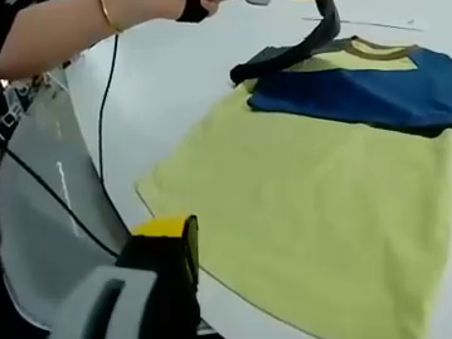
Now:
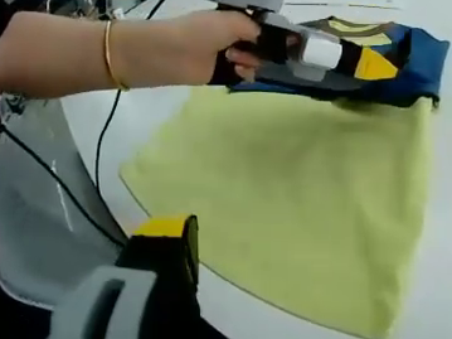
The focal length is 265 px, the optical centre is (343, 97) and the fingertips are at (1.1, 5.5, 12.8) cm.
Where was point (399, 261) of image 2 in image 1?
[425, 292]
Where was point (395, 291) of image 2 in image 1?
[421, 320]
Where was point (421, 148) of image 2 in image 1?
[446, 179]
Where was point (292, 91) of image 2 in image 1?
[316, 114]
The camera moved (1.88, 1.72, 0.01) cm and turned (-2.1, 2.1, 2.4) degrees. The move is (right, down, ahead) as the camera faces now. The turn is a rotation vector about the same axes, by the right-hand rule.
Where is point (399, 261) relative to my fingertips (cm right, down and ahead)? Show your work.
In image 1: (425, 292)
Lens distortion: too large to triangulate
Depth by eye ≈ 16.5 cm
Right of the camera ≈ 4.1 cm
Down from the camera ≈ 12.1 cm
From the fingertips = (right, down, depth) − fingertips = (4.1, 12.1, 16.5) − (1.1, 5.5, 12.8) = (3.0, 6.6, 3.7) cm
Between the fingers? no
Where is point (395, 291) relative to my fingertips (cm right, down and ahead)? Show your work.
In image 1: (421, 320)
Lens distortion: too large to triangulate
Depth by eye ≈ 14.8 cm
Right of the camera ≈ 3.7 cm
Down from the camera ≈ 13.8 cm
From the fingertips = (right, down, depth) − fingertips = (3.7, 13.8, 14.8) − (1.1, 5.5, 12.8) = (2.6, 8.3, 2.0) cm
Between the fingers? no
